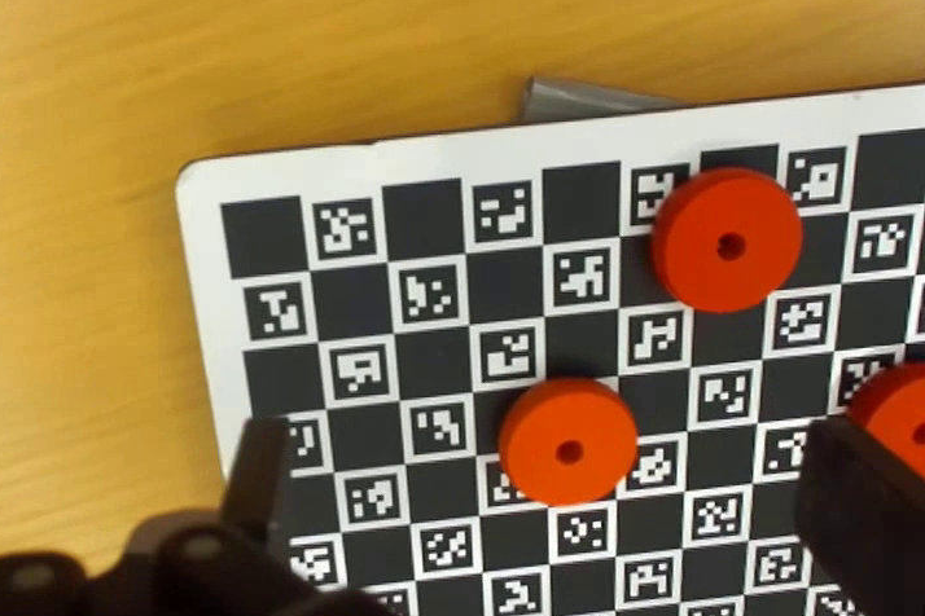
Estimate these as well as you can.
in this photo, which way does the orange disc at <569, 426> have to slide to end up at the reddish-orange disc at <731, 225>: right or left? right
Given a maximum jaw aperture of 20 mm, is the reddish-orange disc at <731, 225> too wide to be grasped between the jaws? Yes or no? yes
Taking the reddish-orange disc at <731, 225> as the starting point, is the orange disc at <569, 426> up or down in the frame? down
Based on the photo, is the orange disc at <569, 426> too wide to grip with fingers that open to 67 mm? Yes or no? no
